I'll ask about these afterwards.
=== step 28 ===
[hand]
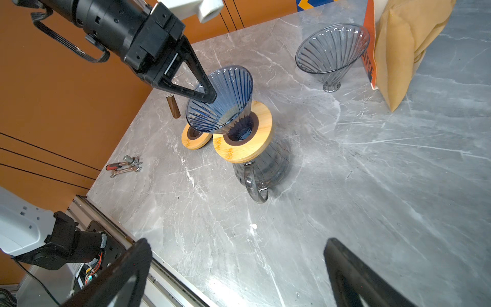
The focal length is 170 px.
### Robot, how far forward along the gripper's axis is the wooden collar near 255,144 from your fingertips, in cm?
15.0 cm

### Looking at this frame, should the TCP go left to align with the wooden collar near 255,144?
No

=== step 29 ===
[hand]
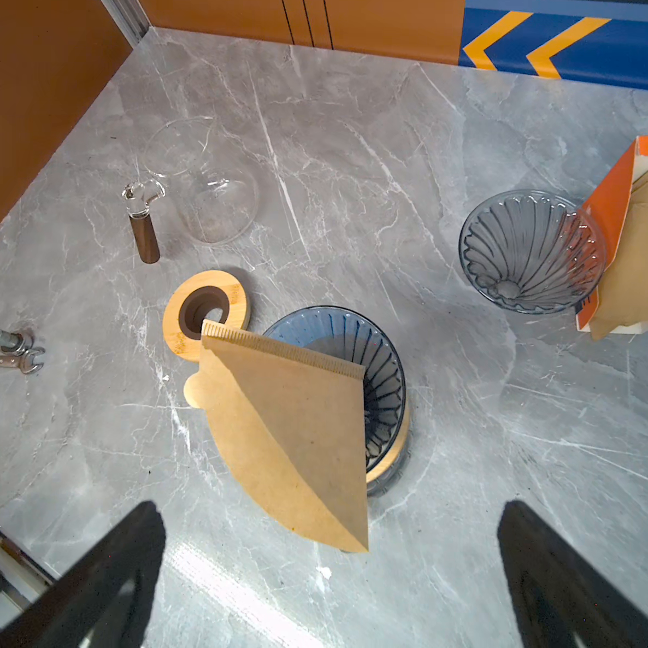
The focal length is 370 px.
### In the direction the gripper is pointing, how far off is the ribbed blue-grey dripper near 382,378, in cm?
11.5 cm

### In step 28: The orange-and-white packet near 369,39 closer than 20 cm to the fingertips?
No

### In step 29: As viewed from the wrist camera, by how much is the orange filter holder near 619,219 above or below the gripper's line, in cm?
Up 1.7 cm

